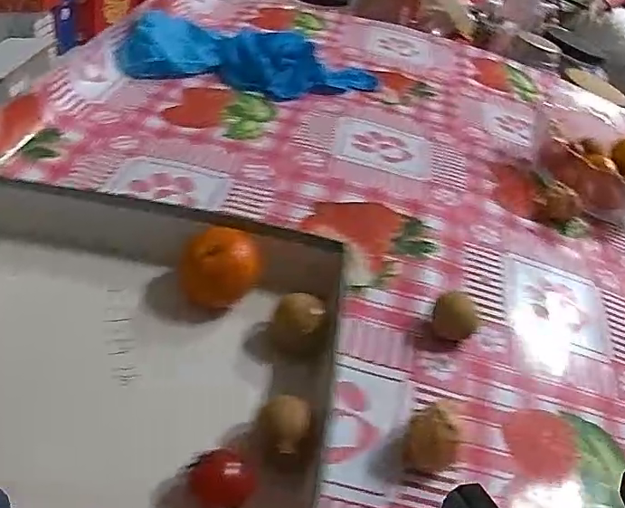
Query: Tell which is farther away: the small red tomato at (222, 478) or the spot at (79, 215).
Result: The spot at (79, 215) is farther.
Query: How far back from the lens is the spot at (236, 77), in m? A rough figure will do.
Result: Estimated at 0.47m.
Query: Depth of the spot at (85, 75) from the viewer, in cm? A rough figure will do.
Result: Close to 41cm.
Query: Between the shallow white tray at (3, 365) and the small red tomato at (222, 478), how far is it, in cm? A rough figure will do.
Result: Straight line: 12cm.
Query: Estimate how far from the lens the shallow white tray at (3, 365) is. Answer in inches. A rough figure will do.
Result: I'd say 9in.
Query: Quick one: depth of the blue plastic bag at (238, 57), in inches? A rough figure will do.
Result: 19in or so.
